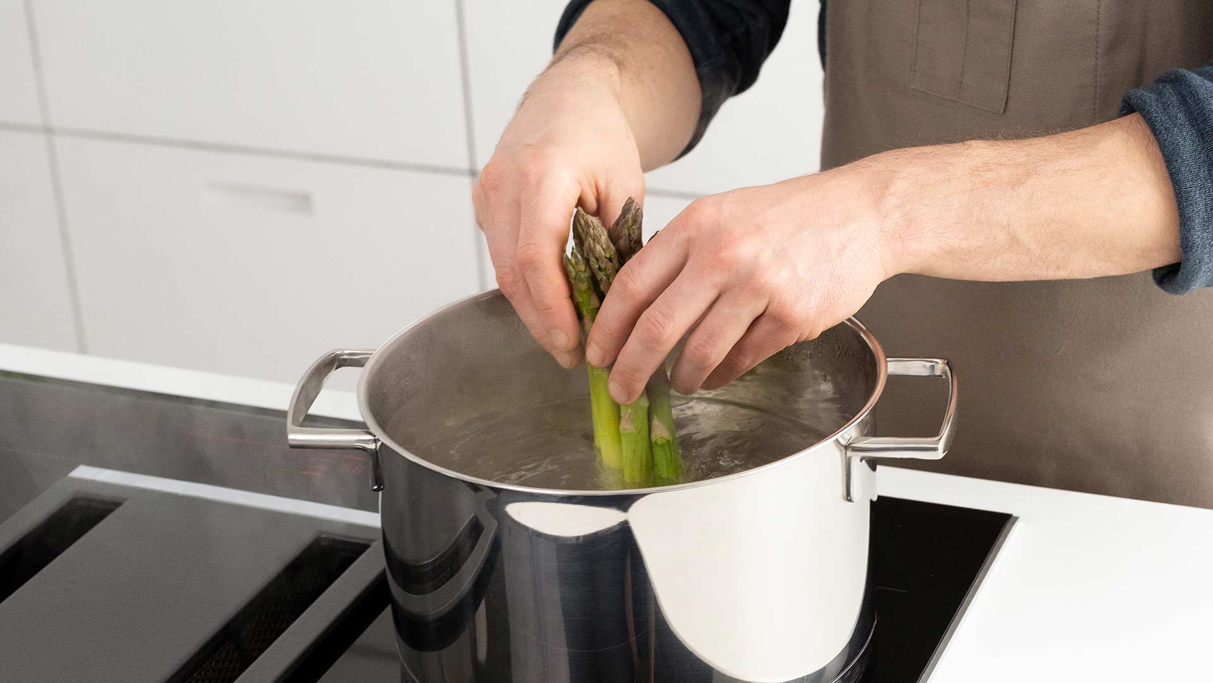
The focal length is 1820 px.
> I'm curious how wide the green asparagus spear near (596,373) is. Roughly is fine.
1 centimetre.
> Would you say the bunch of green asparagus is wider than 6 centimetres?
No.
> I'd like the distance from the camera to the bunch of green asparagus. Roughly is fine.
91 centimetres.
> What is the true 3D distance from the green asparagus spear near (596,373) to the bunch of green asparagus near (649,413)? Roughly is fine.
3 centimetres.
